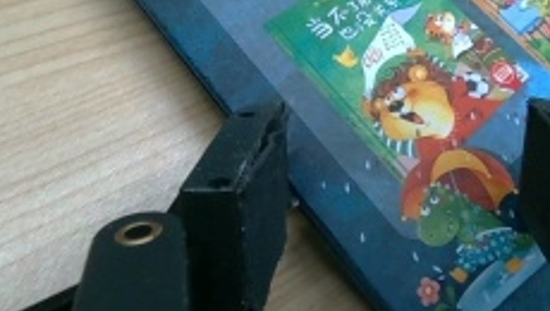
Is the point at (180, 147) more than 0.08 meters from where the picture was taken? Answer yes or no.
Yes

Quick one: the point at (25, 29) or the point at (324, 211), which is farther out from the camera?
The point at (25, 29)

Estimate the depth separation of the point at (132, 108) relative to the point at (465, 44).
0.026 meters

